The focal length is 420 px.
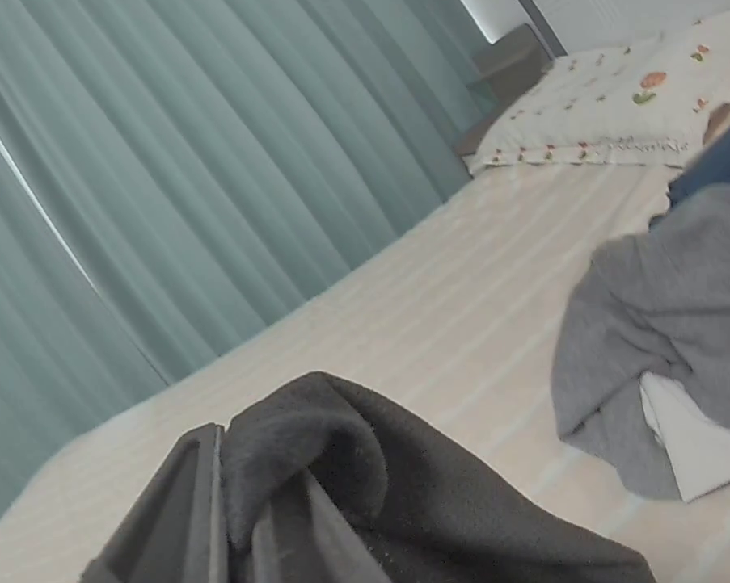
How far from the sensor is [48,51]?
102.1 cm

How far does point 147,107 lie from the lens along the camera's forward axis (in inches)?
46.50

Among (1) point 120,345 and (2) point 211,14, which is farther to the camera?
(1) point 120,345

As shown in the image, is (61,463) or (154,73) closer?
(61,463)

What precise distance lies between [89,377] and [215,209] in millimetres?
827

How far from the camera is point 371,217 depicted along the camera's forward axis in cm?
148.0

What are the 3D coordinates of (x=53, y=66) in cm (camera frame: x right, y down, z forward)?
(-105.5, -78.1, 104.3)

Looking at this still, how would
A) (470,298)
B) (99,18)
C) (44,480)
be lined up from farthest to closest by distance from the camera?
(99,18) > (44,480) > (470,298)

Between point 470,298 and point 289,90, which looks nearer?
point 470,298

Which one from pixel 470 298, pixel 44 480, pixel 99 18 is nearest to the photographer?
pixel 470 298

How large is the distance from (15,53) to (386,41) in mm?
1389

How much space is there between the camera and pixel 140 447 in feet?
2.784

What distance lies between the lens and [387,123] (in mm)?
1415

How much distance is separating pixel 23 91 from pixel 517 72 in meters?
1.747

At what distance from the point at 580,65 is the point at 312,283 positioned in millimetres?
1051

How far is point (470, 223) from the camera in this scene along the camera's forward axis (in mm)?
940

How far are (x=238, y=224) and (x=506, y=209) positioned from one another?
868 mm

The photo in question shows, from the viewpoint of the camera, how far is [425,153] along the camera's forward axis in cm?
148.0

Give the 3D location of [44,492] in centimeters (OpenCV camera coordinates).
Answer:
(-76.4, 57.1, 83.6)

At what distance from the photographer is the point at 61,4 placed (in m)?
0.985

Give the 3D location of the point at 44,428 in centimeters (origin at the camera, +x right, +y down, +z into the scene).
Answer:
(-125.3, 63.6, 137.4)

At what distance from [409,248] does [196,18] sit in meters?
1.045

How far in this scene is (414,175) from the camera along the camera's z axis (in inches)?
58.45
